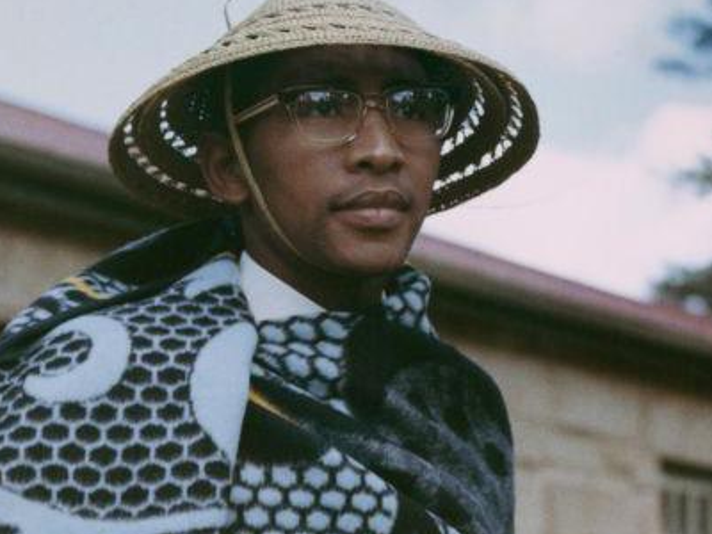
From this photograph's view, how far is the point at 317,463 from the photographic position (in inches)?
101

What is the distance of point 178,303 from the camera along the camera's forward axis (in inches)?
106

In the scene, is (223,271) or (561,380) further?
(561,380)

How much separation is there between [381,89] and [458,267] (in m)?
4.83

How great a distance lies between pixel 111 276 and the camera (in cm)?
283

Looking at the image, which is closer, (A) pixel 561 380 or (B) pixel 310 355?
(B) pixel 310 355

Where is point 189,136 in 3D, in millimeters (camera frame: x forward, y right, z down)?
(3058, -267, -210)

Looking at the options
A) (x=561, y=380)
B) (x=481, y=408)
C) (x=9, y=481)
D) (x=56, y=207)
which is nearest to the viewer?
(x=9, y=481)

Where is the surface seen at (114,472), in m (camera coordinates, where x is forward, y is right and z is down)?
(2.46, -0.31, 0.27)

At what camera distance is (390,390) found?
2.75m

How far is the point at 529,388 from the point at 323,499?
5988mm

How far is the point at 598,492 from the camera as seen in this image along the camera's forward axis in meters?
8.70

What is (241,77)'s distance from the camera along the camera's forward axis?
290 centimetres

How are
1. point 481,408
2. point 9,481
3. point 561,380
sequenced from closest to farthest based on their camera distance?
point 9,481, point 481,408, point 561,380

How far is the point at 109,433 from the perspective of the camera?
8.16ft

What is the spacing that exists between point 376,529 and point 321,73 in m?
0.70

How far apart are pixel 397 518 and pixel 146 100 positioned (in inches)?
31.2

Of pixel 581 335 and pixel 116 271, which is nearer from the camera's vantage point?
pixel 116 271

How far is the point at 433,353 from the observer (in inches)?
113

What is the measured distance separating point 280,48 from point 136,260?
0.40m

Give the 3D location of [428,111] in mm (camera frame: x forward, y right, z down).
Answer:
(2885, 112, -240)

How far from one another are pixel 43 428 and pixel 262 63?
0.70m

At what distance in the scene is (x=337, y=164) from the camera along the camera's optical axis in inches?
108
